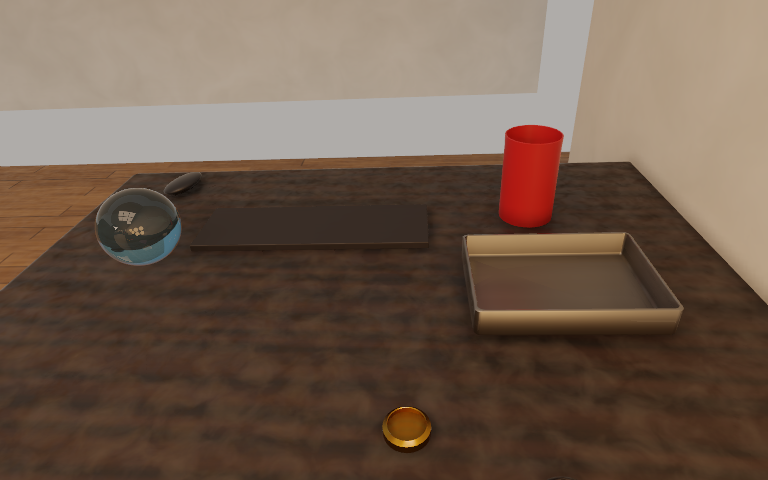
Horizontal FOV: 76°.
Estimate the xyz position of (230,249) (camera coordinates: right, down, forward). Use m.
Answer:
(-0.309, 0.019, 0.991)

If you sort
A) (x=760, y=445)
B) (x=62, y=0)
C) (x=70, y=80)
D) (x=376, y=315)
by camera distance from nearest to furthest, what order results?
(x=760, y=445), (x=376, y=315), (x=62, y=0), (x=70, y=80)

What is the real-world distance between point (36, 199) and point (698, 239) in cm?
350.1

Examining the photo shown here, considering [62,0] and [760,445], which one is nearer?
[760,445]

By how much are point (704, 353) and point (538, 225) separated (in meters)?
0.395

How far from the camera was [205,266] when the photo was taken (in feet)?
3.118

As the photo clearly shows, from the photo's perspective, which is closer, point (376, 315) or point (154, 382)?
point (154, 382)

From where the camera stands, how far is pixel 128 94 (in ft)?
15.523

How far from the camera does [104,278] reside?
0.932 meters

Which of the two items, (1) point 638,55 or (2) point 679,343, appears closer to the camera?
(2) point 679,343

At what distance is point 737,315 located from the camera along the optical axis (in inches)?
30.08

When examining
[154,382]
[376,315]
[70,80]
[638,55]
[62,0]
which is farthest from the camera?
[70,80]

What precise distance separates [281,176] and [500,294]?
0.710 meters

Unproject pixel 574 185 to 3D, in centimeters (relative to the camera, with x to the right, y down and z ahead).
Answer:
(45.3, -13.0, 117.2)

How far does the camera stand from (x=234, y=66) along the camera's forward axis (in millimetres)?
4546

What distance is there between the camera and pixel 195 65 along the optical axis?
455.8cm

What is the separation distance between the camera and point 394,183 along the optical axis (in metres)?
1.228

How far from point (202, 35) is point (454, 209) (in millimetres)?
4159

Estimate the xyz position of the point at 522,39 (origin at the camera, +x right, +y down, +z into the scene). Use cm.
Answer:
(121.0, -175.2, 430.8)

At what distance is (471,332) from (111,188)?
3.089 meters

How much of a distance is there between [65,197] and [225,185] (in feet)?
7.903

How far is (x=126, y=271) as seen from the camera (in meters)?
0.948

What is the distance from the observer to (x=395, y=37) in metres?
4.348
